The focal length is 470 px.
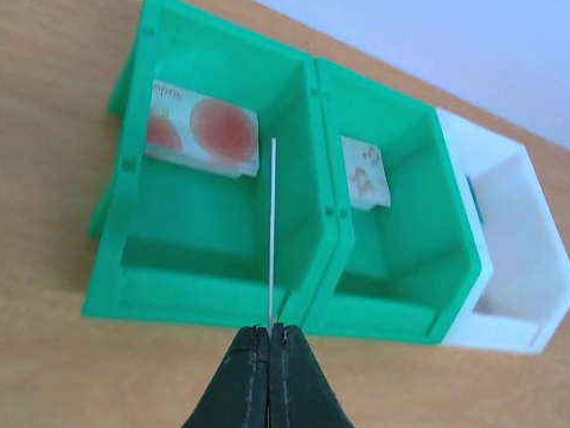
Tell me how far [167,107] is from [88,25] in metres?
0.094

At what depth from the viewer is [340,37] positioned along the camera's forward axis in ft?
1.649

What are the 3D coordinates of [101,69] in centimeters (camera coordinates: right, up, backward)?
(-13.0, 10.2, -31.8)

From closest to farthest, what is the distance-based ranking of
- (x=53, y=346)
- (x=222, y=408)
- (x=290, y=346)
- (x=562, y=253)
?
(x=222, y=408) < (x=290, y=346) < (x=53, y=346) < (x=562, y=253)

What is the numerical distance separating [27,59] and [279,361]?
0.296m

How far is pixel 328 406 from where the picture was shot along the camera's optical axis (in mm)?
65

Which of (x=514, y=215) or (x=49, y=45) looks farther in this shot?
(x=514, y=215)

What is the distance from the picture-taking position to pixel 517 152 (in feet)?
1.429

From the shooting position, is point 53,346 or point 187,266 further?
point 187,266

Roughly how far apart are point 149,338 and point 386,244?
0.207 m

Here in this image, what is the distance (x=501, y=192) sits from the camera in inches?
17.36

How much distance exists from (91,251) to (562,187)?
625 mm

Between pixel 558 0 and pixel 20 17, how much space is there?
506 millimetres

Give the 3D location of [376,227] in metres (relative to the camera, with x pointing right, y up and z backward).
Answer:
(0.077, -0.011, -0.395)

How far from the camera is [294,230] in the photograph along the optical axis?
11.13 inches

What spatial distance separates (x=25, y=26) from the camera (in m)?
0.299

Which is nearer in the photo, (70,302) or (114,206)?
(114,206)

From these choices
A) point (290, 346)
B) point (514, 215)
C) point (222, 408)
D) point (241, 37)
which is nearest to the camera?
point (222, 408)

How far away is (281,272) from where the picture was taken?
0.286 meters

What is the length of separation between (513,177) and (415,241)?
5.65 inches

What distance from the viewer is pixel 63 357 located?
0.232 meters

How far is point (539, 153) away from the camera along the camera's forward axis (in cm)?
65.6

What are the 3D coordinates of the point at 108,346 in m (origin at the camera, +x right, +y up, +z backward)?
(-0.094, -0.071, -0.246)
